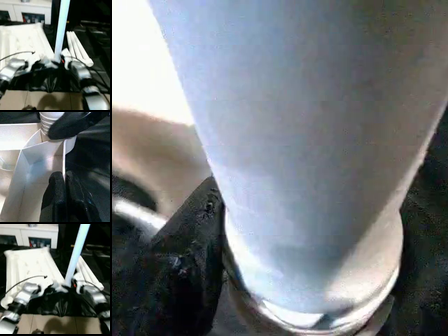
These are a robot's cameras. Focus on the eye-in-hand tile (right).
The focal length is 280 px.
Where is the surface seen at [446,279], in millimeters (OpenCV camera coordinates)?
(38, 26, 61)

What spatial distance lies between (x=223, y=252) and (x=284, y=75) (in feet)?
0.19

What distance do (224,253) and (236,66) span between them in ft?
0.19

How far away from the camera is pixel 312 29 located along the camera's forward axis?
3.6 centimetres

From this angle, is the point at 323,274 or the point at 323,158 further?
the point at 323,274

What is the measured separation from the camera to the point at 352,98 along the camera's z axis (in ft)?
0.14

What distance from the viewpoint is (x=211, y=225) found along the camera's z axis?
0.08 metres

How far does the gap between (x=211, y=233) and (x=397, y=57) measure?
61mm

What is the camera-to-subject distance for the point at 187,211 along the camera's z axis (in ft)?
0.26

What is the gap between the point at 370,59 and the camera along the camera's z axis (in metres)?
0.04

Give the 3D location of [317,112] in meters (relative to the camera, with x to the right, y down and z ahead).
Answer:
(0.006, -0.009, 0.043)

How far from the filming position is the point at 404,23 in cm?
3.6

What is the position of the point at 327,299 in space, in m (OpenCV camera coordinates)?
(0.013, 0.036, 0.073)

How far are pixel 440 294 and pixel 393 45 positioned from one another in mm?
57

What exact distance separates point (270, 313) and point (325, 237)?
1.39 inches

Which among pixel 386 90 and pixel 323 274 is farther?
pixel 323 274

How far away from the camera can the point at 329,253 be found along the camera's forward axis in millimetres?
64

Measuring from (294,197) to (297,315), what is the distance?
0.04 m

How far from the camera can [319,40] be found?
37mm

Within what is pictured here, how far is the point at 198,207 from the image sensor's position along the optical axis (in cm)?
8.0
